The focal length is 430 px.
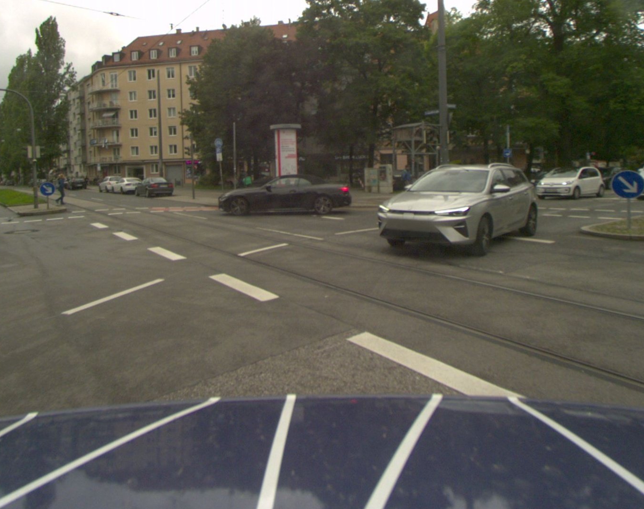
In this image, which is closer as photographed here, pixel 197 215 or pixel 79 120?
pixel 197 215

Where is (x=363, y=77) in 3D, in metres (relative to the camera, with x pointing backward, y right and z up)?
(-29.82, 2.93, 12.80)

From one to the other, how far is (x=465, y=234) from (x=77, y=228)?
11456mm

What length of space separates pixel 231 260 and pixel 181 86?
193 ft

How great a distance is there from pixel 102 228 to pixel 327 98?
2589 cm

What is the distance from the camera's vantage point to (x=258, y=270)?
7.20m

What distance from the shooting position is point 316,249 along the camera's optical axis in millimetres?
8586

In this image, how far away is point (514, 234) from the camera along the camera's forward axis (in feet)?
29.0

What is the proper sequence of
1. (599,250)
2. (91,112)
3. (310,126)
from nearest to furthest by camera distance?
(599,250) < (310,126) < (91,112)

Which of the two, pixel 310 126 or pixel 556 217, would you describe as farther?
pixel 310 126

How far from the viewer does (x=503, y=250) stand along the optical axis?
328 inches

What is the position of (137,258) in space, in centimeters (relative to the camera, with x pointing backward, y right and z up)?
(-825, -361, -7)

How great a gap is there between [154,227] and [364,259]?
7583mm

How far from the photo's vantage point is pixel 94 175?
67948 millimetres

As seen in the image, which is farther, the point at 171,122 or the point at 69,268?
the point at 171,122

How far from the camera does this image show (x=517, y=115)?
3243 cm

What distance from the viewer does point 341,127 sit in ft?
99.1

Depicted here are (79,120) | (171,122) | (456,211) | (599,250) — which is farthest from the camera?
(79,120)

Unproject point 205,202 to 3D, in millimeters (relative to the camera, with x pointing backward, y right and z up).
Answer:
(-22590, -6363, 2771)

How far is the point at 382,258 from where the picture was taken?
25.6 ft

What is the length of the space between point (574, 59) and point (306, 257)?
3209cm

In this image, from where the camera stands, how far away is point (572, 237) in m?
9.60

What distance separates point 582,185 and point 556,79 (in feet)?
46.5
